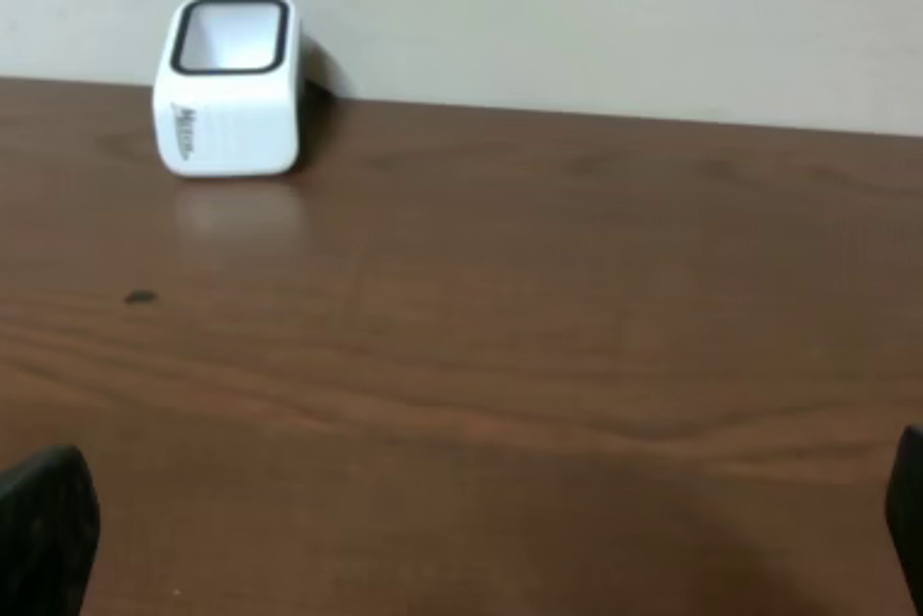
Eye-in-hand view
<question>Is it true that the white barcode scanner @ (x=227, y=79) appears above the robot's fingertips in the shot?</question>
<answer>yes</answer>
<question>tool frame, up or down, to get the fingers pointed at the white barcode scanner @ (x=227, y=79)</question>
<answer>down</answer>
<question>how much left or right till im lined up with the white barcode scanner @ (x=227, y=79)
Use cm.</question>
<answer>15.5 cm left</answer>
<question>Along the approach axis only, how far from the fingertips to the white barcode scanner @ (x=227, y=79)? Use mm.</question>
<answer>approximately 400 mm</answer>
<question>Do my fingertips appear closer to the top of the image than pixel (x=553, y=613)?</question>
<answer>yes</answer>
